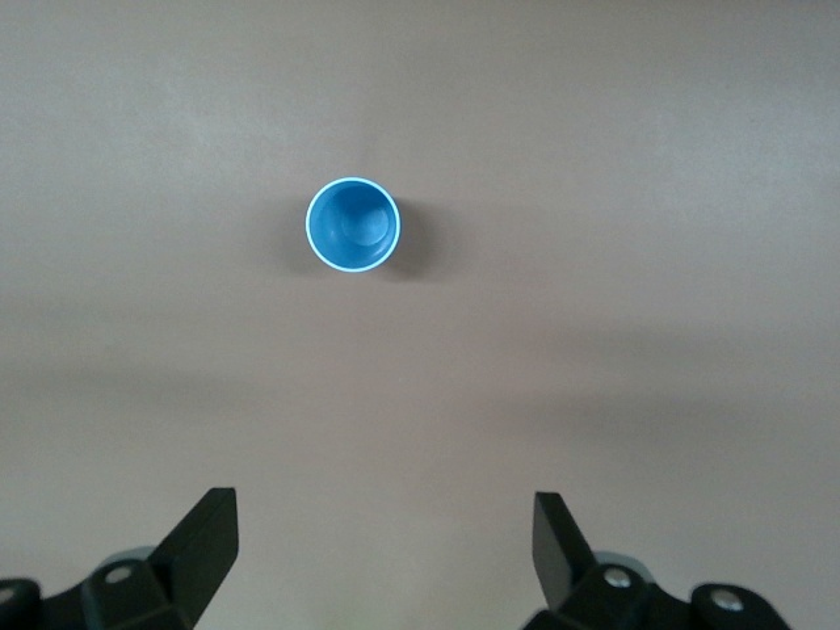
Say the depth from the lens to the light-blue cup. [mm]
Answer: 524
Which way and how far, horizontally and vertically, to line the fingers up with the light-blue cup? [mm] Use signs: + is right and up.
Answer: (-56, 121)
